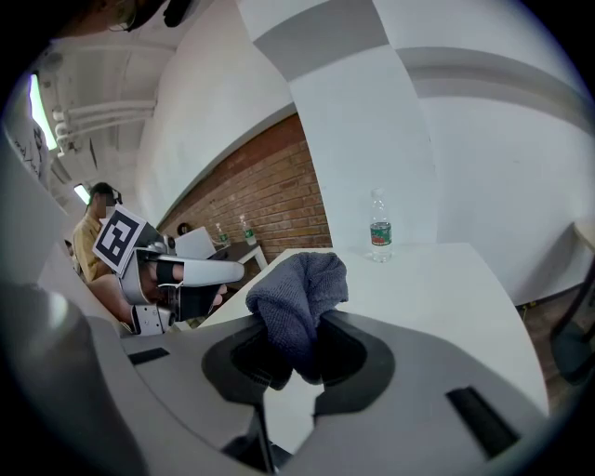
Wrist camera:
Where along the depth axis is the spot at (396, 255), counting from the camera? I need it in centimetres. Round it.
Its depth is about 41 centimetres.
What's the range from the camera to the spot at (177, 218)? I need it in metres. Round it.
About 1.77 metres.
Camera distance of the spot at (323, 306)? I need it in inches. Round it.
Close to 4 inches.
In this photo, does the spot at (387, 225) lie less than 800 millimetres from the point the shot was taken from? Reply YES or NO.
YES
